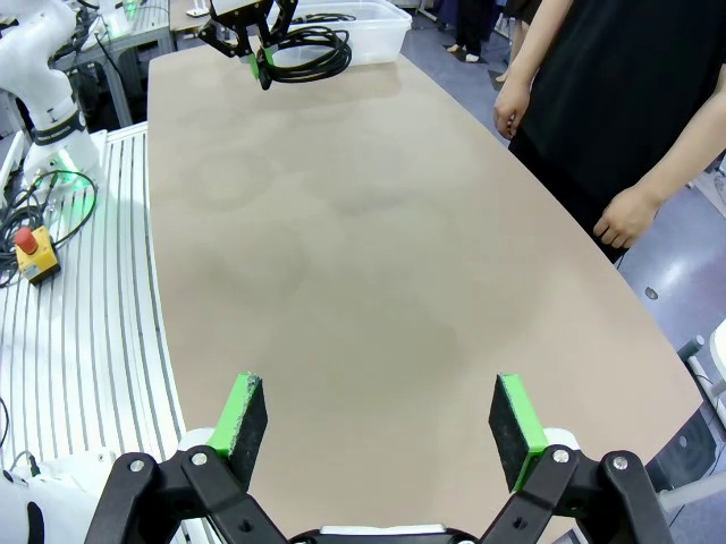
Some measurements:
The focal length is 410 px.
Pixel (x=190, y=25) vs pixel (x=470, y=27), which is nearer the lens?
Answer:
Pixel (x=190, y=25) is the nearer one.
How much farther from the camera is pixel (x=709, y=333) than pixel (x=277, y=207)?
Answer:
Estimated 104.6 cm.
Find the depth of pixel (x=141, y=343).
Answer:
Somewhere near 56.3 cm.
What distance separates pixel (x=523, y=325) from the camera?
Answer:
Approximately 46.2 cm.
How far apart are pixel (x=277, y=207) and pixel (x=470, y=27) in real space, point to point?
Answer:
352.3 cm
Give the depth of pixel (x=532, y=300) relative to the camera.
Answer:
About 48.4 cm from the camera.
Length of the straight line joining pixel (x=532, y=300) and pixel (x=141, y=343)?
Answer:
It comes to 56.9 cm.
